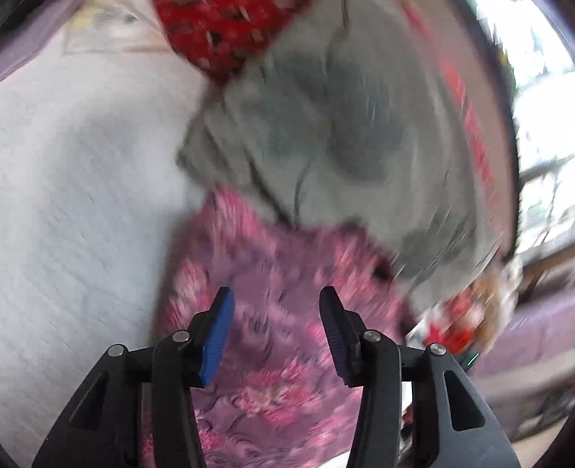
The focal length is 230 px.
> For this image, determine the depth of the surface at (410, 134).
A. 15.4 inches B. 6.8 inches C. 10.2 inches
B.
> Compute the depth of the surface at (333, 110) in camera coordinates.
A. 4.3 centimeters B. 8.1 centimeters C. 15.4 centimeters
C.
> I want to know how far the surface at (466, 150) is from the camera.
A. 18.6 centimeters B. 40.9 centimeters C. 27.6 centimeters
A.
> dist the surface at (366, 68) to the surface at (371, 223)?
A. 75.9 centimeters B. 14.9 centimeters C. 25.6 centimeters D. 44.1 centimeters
B.
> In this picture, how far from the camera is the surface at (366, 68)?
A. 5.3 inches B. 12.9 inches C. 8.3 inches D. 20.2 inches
A.
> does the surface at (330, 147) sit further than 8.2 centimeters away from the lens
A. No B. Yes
B.
